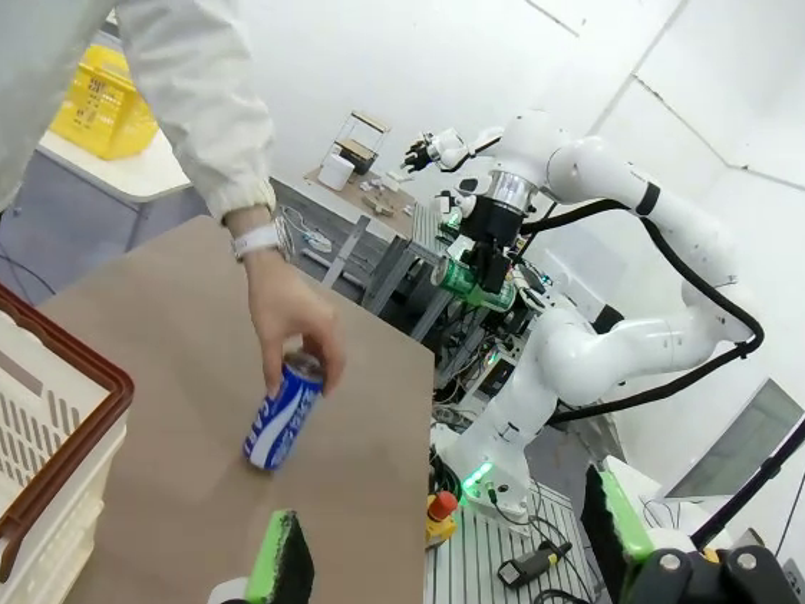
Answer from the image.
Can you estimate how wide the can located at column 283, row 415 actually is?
4.7 centimetres
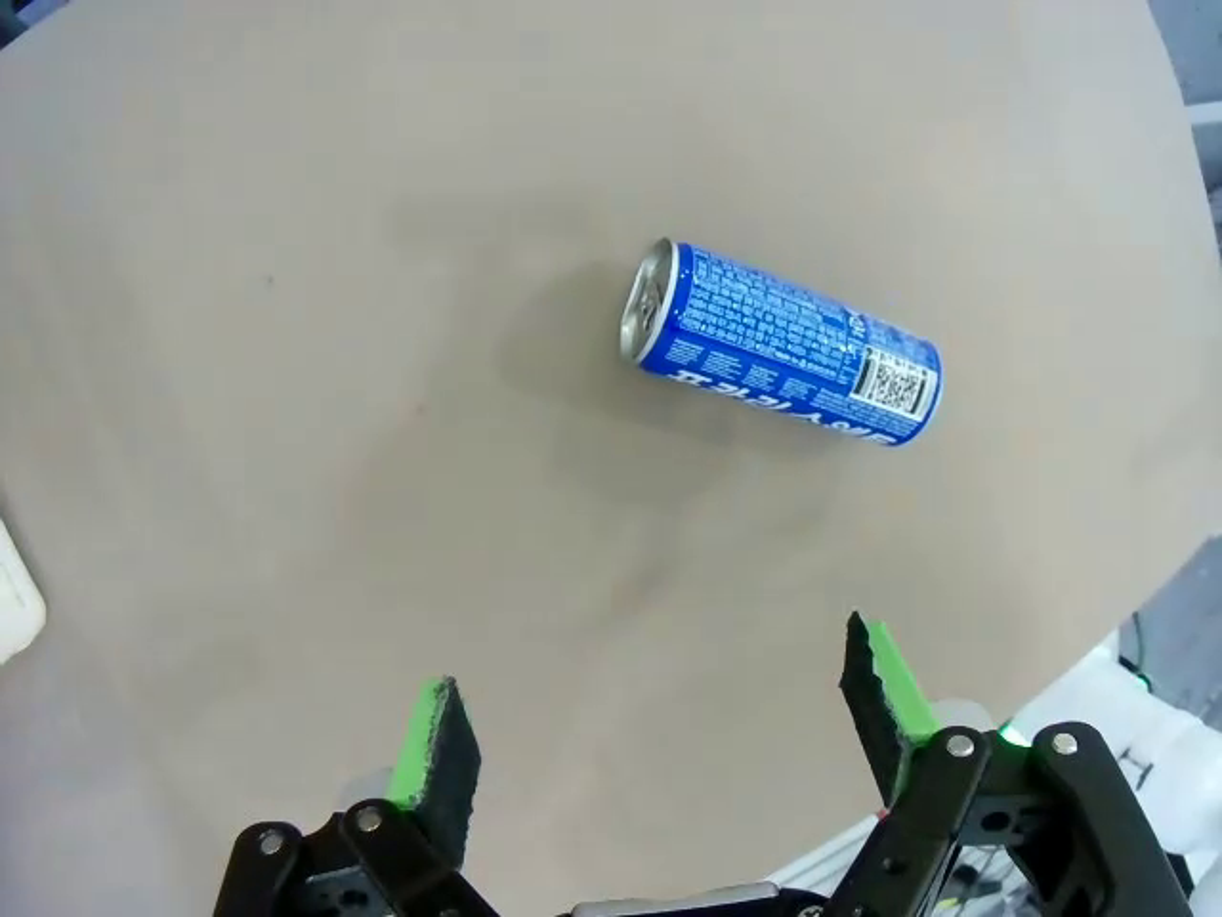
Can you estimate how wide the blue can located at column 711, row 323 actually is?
5.0 centimetres
